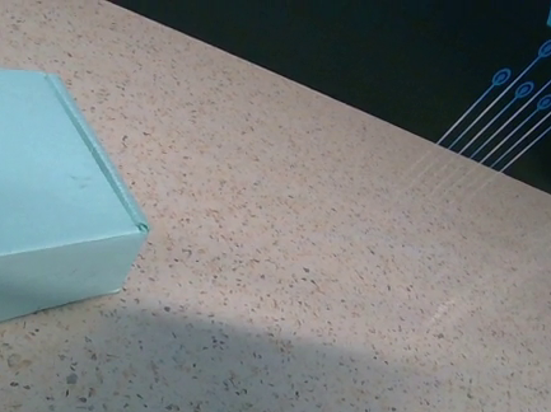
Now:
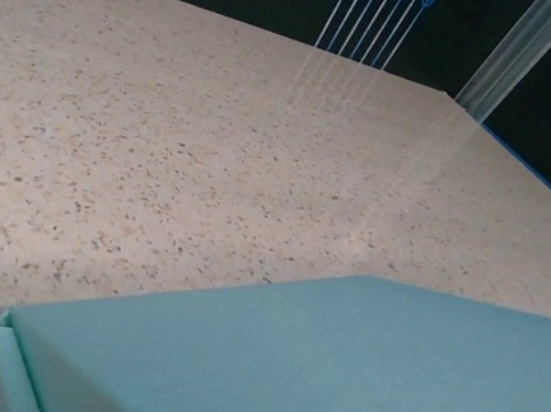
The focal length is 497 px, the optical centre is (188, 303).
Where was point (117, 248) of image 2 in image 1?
[244, 391]
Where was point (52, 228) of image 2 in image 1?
[192, 365]
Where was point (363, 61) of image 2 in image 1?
[483, 162]
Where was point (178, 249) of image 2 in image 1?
[295, 394]
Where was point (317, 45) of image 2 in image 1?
[439, 142]
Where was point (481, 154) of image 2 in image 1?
out of view
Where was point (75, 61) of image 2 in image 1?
[220, 170]
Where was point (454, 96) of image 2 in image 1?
out of view
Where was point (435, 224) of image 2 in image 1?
[535, 371]
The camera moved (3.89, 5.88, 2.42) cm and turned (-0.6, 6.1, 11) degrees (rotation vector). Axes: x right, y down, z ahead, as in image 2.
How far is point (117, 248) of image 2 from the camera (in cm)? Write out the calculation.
Same point in image 1: (244, 391)
Lens distortion: small
Without the rotation = (244, 391) rotated by (0.6, -6.1, -11) degrees = (206, 378)
Disparity in y = 378 - 248 = 130 px
Pixels from centre = 378 - 303 = 75 px
Depth = (focal length × move down - pixels from centre × move ahead) / disparity = (497 × 5.88 - 75 × 2.42) / 130 = (2922.36 - 181.5) / 130 = 2740.86 / 130 = 21.1 cm
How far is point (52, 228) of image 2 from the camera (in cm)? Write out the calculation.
Same point in image 1: (192, 365)
Lens distortion: small
Without the rotation = (192, 365) rotated by (0.6, -6.1, -11) degrees = (151, 363)
Disparity in y = 363 - 228 = 135 px
Pixels from centre = 363 - 303 = 60 px
Depth = (focal length × move down - pixels from centre × move ahead) / disparity = (497 × 5.88 - 60 × 2.42) / 135 = (2922.36 - 145.2) / 135 = 2777.16 / 135 = 20.6 cm
